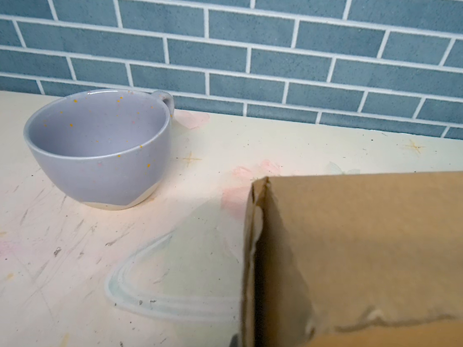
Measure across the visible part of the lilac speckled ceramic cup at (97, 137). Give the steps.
Real span ≈ 12.3 cm
Opposite edges: (95, 207), (99, 90)
Span in the image = √((99 − 95)² + (207 − 90)²) = 117 px
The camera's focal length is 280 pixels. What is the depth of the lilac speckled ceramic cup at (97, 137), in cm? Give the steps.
Distance from the camera = focal length × real span / span in the image = 280 × 12.3 / 117 = 29.4 cm
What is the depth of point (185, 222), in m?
0.272
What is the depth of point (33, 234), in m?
0.246
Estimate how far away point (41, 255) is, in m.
0.233
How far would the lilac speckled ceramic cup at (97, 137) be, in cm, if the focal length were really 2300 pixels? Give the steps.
Distance from the camera = focal length × real span / span in the image = 2300 × 12.3 / 117 = 241.8 cm
